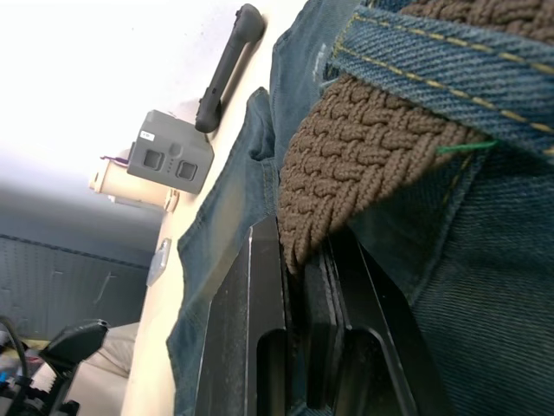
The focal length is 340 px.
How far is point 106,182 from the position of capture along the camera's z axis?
75.5 cm

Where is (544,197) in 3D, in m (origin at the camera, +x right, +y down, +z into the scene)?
(0.055, -0.001, 0.068)

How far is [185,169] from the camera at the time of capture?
571mm

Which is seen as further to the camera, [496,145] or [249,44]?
[249,44]

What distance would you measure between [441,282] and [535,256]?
0.023m

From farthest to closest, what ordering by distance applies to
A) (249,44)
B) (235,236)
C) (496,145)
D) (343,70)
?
(249,44) → (235,236) → (343,70) → (496,145)

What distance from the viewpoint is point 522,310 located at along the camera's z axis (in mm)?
76

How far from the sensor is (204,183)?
585 millimetres

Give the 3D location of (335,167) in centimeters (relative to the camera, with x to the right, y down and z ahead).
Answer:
(1.2, -0.7, 6.8)

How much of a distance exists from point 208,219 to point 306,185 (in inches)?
14.83

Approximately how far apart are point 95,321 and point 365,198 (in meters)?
0.326

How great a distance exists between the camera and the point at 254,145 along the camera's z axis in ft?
1.141

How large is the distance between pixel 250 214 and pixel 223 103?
398 mm

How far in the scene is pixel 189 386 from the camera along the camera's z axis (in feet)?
1.053

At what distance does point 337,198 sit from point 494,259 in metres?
0.045

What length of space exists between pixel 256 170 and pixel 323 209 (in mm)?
257

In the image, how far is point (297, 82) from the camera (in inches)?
11.70

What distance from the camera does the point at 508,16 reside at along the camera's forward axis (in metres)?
0.059

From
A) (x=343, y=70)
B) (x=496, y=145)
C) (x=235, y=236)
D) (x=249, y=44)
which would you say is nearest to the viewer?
(x=496, y=145)

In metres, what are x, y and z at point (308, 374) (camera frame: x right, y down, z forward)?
(0.007, 0.033, 0.065)

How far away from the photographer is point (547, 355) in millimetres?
71

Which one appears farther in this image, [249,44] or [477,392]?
[249,44]
